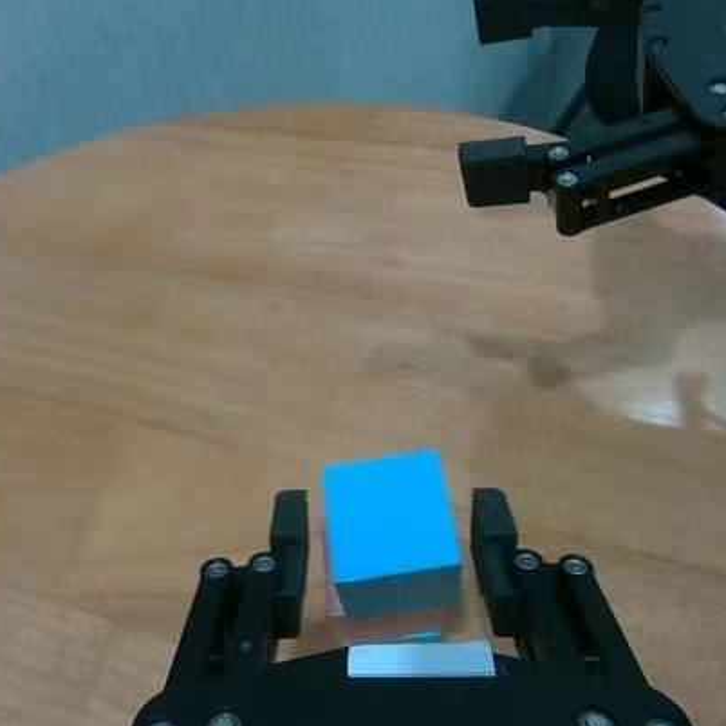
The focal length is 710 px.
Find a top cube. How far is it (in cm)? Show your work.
Position in the image: (392, 513)
Edges: (385, 458), (398, 612)
Apparent size = √((398 − 385)² + (612 − 458)²) = 155 px
Real size ≈ 3.9 cm
Distance from the camera = focal length × real size ÷ apparent size = 710 × 3.9 ÷ 155 = 17.9 cm
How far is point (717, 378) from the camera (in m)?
0.281
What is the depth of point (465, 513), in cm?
26.0
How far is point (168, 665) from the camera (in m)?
0.239
